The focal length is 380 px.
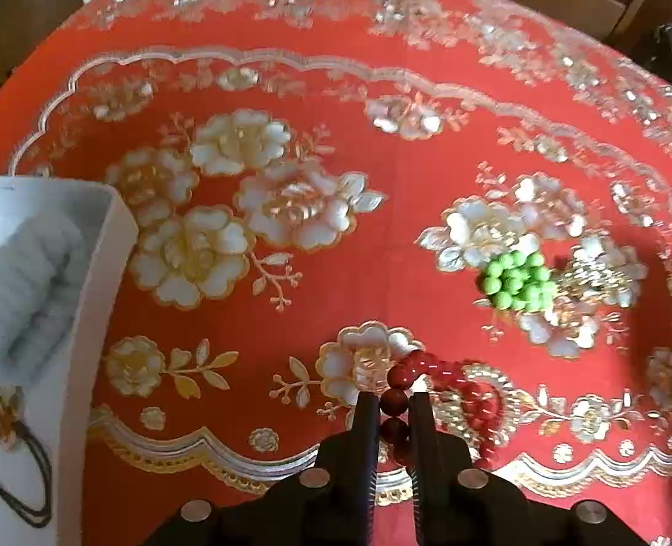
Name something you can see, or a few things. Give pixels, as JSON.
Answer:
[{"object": "red bead bracelet", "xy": [446, 380]}, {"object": "dark cord necklace", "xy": [12, 448]}, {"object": "gold chain", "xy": [589, 280]}, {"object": "grey foam roll", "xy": [31, 302]}, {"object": "green bead bracelet", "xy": [518, 281]}]

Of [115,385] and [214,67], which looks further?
[214,67]

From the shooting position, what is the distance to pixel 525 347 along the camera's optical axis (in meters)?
0.180

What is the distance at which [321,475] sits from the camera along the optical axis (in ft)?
0.251

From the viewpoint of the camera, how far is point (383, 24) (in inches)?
11.74

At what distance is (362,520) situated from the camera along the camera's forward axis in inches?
2.60

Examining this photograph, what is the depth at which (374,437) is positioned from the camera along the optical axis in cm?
9.4

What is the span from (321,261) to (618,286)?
0.194m

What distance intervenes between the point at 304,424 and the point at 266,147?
153 millimetres

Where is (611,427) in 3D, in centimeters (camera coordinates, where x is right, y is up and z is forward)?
(15.5, -8.7, 16.4)

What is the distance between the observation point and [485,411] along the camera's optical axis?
0.163 m

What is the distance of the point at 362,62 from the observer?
0.868 feet

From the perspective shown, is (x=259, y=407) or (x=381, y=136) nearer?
(x=259, y=407)

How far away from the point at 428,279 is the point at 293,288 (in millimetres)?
68

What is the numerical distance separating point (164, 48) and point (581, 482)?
419 millimetres

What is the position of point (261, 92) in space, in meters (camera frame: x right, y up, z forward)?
(-0.054, 0.122, 0.238)

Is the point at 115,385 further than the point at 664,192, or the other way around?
the point at 664,192

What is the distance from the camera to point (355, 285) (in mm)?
185
